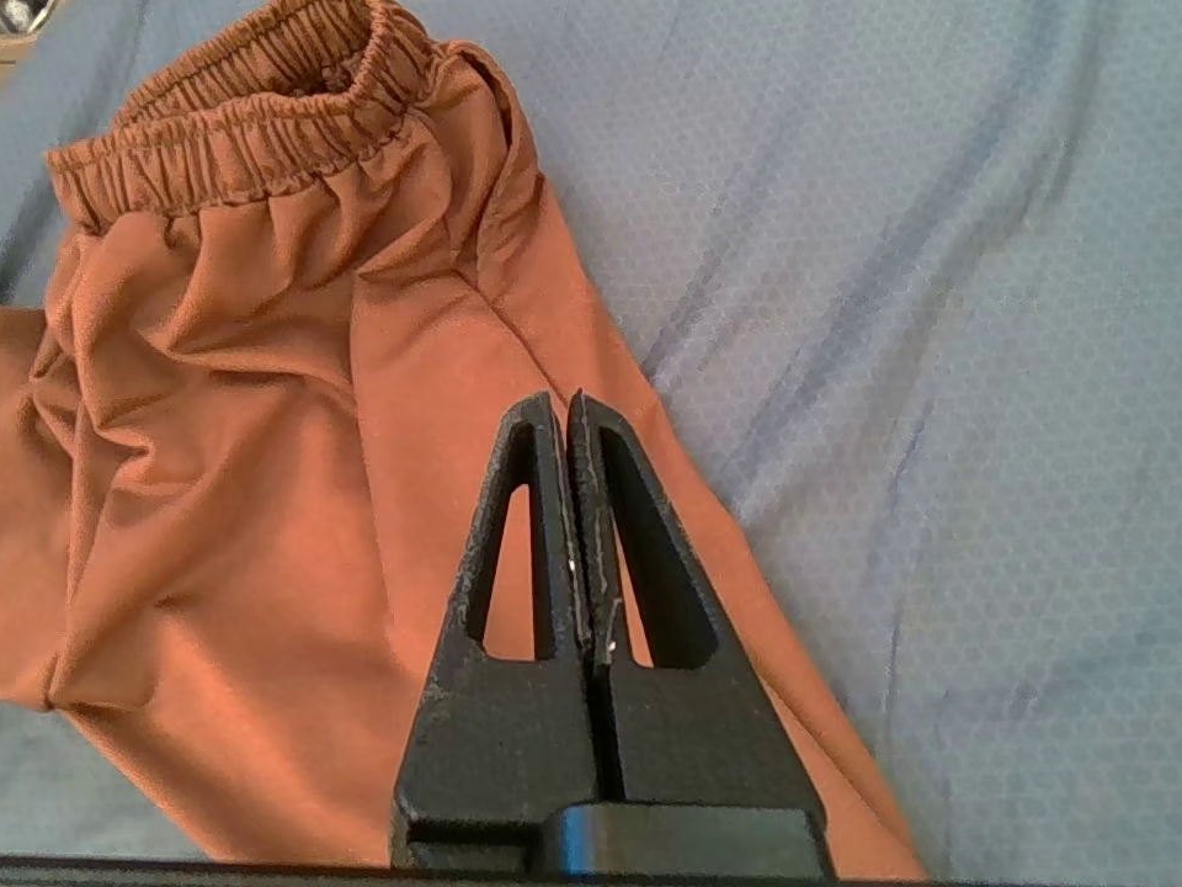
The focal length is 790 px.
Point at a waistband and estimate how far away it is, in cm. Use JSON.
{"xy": [283, 100], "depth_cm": 30.4}
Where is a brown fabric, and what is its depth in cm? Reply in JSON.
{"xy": [124, 490], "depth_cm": 34.3}
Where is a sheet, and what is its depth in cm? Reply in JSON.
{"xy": [917, 201], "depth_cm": 33.1}
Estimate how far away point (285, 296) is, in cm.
36.5
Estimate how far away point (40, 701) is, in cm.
33.0
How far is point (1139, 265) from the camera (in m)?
0.299
